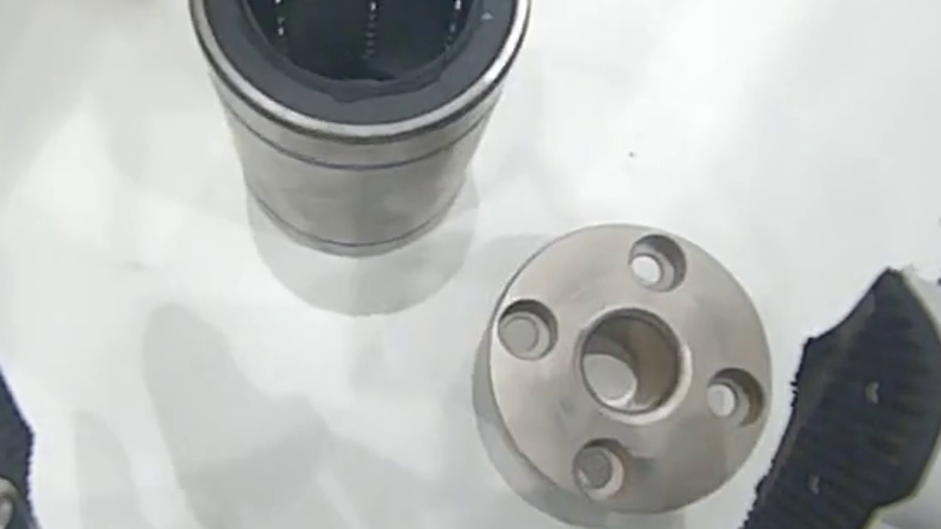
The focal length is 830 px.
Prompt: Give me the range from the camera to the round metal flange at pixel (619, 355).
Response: I'd say 17.9 cm.

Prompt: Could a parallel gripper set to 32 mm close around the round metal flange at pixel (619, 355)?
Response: no

